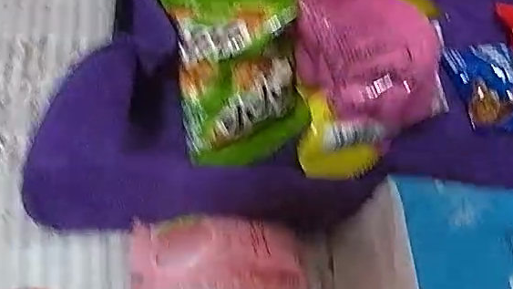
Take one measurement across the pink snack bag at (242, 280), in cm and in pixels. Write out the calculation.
Actual size ≈ 6.2 cm
Edges: (131, 280), (306, 280)
Size in pixels = 306 - 131 = 175 px
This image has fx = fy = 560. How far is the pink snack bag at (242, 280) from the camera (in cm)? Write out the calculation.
Distance = focal length × actual size / size in pixels = 560 × 6.2 / 175 = 19.8 cm
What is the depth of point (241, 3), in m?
0.211
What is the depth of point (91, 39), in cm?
26.4
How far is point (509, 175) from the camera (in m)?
0.274
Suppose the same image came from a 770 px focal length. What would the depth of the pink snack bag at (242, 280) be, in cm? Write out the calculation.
Distance = focal length × actual size / size in pixels = 770 × 6.2 / 175 = 27.3 cm
